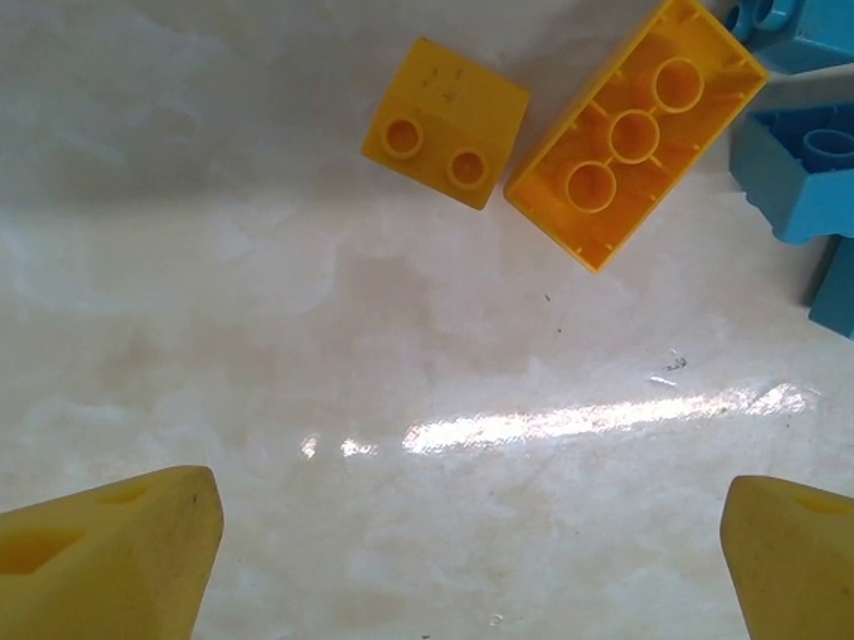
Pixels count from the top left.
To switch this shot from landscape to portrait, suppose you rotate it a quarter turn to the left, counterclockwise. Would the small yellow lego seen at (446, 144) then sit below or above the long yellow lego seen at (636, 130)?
below
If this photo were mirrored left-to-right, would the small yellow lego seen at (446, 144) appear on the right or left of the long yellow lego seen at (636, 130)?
right
